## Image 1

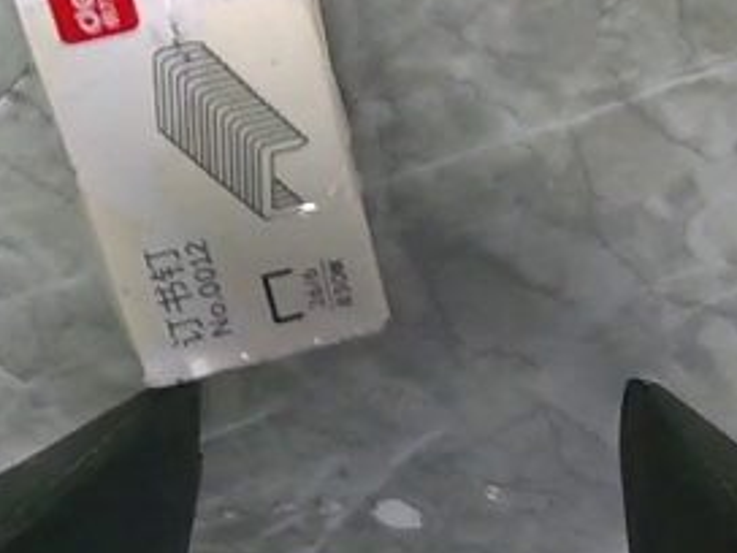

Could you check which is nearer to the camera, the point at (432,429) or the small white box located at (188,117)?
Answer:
The small white box located at (188,117) is in front.
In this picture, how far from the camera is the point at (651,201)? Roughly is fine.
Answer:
It's roughly 15 cm from the lens.
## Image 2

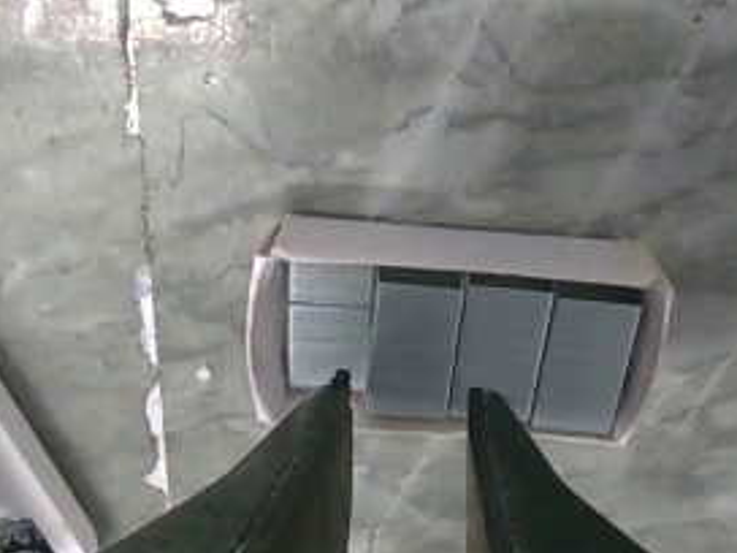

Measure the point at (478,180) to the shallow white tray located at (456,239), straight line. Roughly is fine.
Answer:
Straight line: 1 cm.
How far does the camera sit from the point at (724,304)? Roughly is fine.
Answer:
16 cm.
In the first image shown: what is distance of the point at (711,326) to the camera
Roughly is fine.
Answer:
Depth: 16 cm.
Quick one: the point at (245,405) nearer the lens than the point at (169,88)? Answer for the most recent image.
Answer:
nope
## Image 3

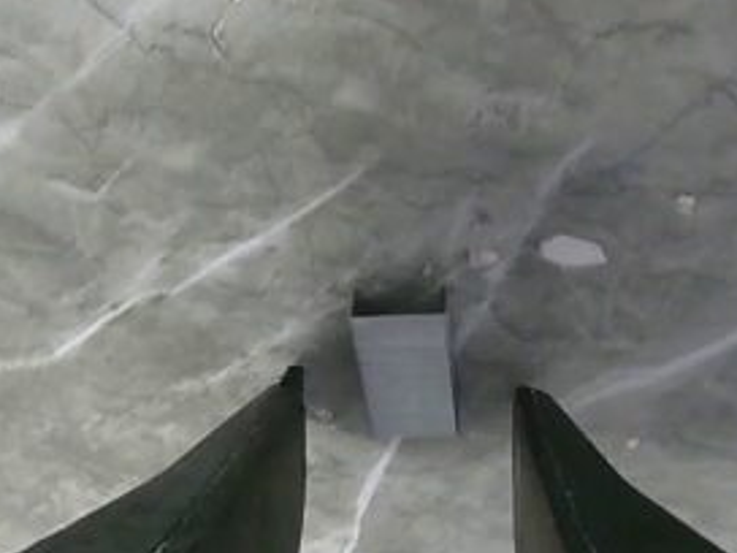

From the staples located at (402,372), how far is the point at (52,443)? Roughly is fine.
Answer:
Roughly 6 cm in a straight line.
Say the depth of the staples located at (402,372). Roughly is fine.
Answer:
Somewhere near 15 cm.
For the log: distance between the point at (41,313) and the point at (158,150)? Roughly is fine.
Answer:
Best guess: 3 cm.
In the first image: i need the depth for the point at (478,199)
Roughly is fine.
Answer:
About 15 cm.
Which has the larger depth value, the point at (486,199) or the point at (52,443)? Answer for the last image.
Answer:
The point at (52,443) is the farther one.
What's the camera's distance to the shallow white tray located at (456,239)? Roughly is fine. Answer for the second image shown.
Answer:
16 cm, roughly.
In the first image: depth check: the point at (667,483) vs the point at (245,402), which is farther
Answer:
Farther: the point at (245,402)
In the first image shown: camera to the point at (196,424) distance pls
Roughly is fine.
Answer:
That's 15 cm.
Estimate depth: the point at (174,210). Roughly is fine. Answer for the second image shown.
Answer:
Estimated at 16 cm.
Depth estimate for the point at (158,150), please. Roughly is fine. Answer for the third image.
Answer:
Estimated at 13 cm.
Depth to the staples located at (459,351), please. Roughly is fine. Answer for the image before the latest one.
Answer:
16 cm or so.
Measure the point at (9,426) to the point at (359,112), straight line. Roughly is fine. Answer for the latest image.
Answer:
Roughly 8 cm in a straight line.
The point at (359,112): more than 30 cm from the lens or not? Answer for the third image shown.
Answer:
nope
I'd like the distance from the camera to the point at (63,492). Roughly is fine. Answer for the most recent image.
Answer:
Depth: 17 cm.
